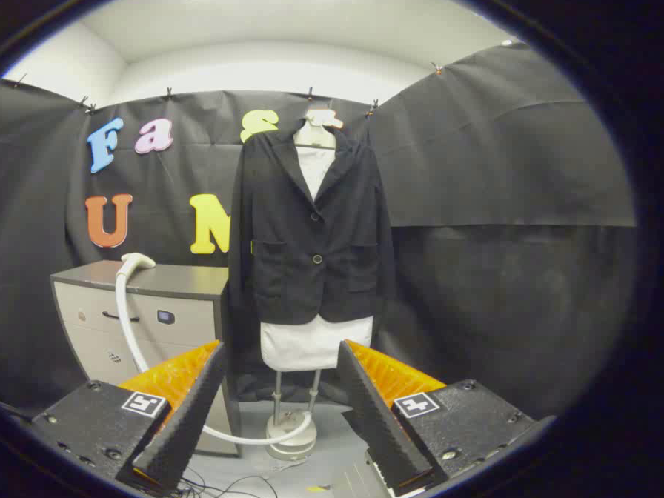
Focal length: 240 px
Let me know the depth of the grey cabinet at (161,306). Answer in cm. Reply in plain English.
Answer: Seen from the camera, the grey cabinet at (161,306) lies at a depth of 42.6 centimetres.
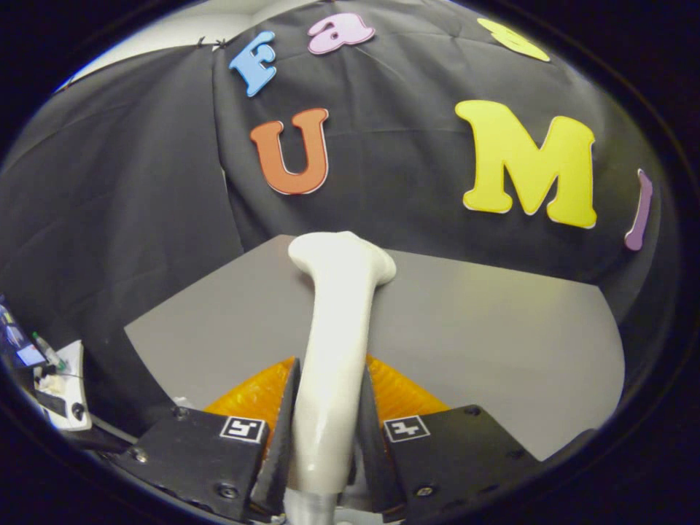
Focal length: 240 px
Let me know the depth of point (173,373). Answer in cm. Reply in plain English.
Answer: Seen from the camera, point (173,373) lies at a depth of 12.9 centimetres.
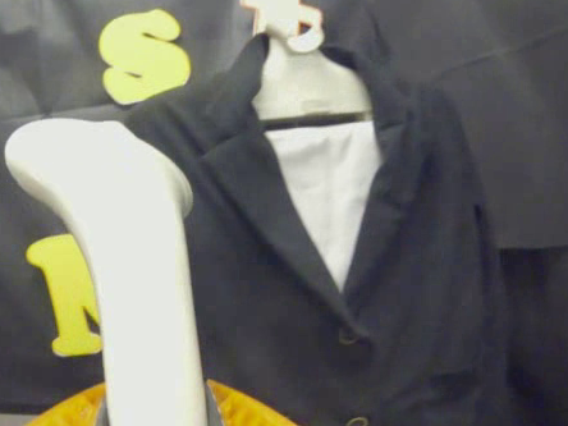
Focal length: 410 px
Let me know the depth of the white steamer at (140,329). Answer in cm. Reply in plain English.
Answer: Seen from the camera, the white steamer at (140,329) lies at a depth of 11.0 centimetres.
